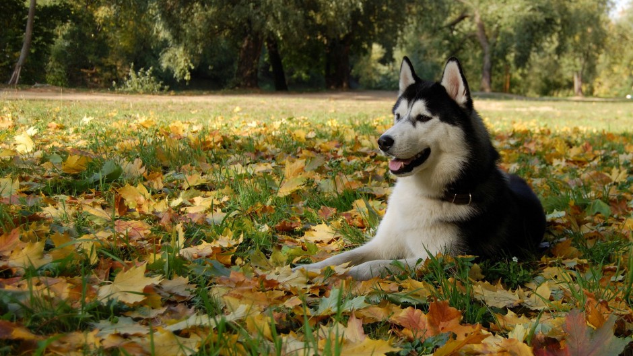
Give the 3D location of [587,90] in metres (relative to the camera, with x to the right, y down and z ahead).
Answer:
(34.01, -11.03, 61.38)

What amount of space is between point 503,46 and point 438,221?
3429cm

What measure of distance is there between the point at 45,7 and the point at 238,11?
8652 millimetres

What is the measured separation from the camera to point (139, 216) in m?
3.02

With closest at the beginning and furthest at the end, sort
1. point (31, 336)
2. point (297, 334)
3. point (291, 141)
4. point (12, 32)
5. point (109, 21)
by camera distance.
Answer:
point (31, 336), point (297, 334), point (291, 141), point (12, 32), point (109, 21)

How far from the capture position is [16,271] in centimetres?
192

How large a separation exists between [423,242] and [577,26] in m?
33.1

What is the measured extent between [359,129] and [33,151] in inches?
165

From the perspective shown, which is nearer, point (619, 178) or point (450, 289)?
point (450, 289)

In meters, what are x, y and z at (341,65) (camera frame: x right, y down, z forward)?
(1.45, -6.61, 28.84)

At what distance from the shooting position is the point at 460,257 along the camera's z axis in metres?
2.45

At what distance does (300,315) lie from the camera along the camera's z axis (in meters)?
1.89

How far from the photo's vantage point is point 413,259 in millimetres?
2564

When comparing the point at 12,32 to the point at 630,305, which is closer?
the point at 630,305

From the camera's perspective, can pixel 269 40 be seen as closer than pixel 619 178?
No

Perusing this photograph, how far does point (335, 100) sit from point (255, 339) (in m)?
17.5

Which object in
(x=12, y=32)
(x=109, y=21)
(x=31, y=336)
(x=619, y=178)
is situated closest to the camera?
(x=31, y=336)

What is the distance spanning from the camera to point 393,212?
281 cm

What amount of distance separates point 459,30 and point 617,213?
3640 centimetres

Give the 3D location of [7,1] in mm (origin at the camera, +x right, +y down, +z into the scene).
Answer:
(-12120, -6897, 19156)

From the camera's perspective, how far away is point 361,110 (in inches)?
534

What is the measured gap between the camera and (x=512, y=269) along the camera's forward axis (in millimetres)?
2543

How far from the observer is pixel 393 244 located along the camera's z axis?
274cm
